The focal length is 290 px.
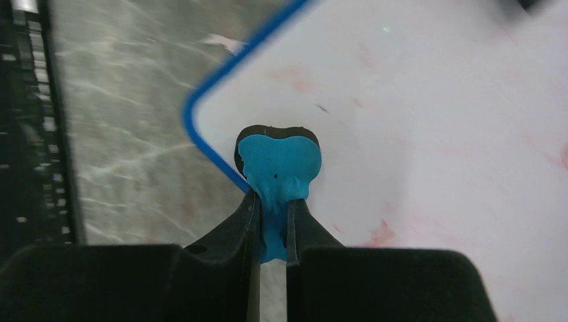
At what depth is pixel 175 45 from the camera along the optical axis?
22.7cm

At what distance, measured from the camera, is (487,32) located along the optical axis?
108mm

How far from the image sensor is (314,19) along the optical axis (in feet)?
0.368

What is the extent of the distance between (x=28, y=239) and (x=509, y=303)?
33.5cm

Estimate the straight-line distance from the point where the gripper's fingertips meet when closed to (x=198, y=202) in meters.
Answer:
0.123

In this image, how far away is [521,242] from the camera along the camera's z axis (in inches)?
6.06

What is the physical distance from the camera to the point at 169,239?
24.7cm

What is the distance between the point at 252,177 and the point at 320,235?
1.83 inches

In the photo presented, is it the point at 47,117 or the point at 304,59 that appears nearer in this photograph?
the point at 304,59

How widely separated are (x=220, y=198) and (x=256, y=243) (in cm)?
16.0

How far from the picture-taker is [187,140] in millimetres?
239

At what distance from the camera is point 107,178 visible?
0.752 feet

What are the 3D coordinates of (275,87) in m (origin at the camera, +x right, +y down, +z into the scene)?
(-0.006, -0.031, 0.127)

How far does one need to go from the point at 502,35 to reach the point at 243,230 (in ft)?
0.389

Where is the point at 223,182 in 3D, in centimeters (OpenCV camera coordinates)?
(-5.7, 2.0, 25.1)

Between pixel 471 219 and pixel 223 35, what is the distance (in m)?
0.215

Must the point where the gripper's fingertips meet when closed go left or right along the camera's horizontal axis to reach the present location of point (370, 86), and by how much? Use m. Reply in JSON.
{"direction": "right", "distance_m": 0.041}

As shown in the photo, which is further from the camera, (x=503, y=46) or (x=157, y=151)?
(x=157, y=151)

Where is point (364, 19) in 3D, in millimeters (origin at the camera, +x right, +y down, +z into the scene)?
(29, -54, 111)

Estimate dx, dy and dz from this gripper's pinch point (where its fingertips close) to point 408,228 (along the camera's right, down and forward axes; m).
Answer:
(0.070, 0.018, 0.006)

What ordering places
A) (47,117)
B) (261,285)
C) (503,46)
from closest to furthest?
(503,46), (47,117), (261,285)

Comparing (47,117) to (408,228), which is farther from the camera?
(47,117)

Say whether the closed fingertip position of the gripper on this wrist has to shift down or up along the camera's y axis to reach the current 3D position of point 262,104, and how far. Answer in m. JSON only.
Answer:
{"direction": "up", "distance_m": 0.043}

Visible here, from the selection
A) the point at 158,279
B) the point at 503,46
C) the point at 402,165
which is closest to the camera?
the point at 158,279

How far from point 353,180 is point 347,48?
0.062 m

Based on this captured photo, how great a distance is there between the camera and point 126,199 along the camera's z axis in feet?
0.770

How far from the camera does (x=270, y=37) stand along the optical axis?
0.383ft
